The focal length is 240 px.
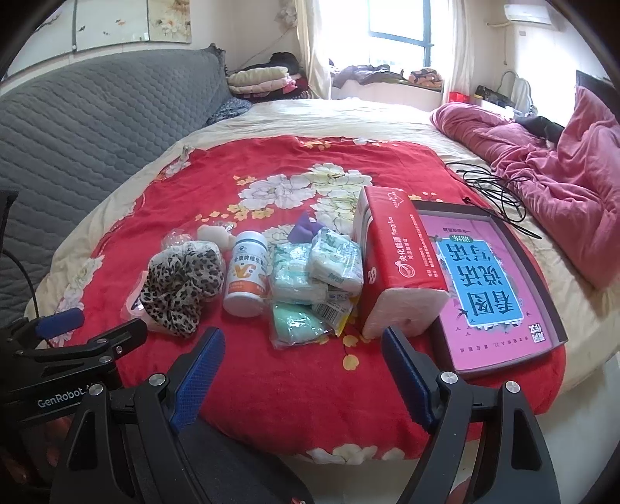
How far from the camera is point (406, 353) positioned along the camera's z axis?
0.094 metres

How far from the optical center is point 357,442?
17.9cm

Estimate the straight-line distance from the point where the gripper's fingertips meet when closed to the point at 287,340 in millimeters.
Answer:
104

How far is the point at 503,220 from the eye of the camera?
339 mm

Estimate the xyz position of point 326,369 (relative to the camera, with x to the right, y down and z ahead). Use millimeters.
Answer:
(21, 101, 218)

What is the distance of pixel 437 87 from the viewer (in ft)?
6.721

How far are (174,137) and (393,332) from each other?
125.7cm

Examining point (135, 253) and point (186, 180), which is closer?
point (135, 253)

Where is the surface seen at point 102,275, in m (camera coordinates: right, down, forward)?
(-0.366, 0.019, 0.318)

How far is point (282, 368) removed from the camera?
0.728 ft

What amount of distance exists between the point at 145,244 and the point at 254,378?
0.330m

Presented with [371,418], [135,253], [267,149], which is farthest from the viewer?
[267,149]

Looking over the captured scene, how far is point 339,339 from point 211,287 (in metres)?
0.151

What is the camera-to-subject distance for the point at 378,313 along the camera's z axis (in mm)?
218

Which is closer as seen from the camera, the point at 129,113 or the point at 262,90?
the point at 129,113

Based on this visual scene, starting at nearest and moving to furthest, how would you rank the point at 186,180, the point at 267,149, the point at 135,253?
the point at 135,253
the point at 186,180
the point at 267,149

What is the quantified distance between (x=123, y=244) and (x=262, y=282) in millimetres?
343

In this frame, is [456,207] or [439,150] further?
[439,150]

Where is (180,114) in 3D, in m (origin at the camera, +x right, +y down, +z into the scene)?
(-0.655, -0.791, 0.946)

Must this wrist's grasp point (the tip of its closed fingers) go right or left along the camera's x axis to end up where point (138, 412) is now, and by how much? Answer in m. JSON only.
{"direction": "left", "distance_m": 0.057}

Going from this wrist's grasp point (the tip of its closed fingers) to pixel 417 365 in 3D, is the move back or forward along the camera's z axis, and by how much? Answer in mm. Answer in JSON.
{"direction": "back", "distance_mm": 44}

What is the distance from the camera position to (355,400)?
0.197 metres

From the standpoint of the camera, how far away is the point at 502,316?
0.240m

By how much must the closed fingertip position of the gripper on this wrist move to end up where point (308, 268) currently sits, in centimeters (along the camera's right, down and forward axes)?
(0.2, -3.3, 10.3)

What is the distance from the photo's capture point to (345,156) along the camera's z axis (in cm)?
59.4

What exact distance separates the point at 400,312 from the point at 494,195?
0.557 m

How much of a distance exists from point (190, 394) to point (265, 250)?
248mm
